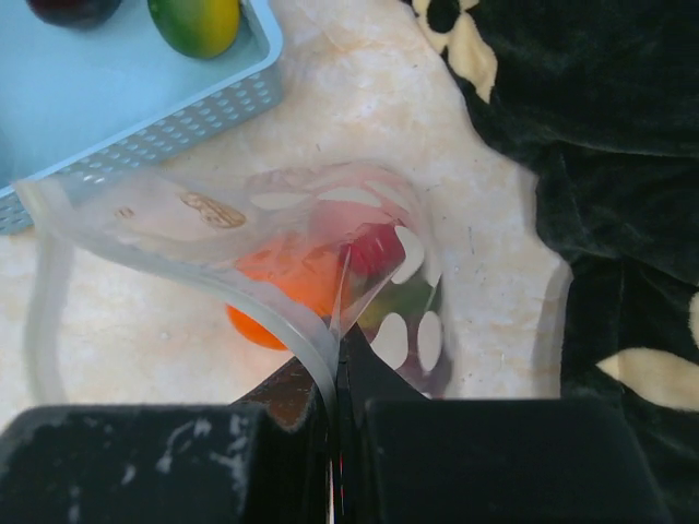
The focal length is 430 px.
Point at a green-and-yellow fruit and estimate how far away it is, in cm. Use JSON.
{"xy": [200, 27], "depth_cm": 31.5}
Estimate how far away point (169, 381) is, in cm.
36.1
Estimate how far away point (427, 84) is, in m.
0.370
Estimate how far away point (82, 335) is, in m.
0.361
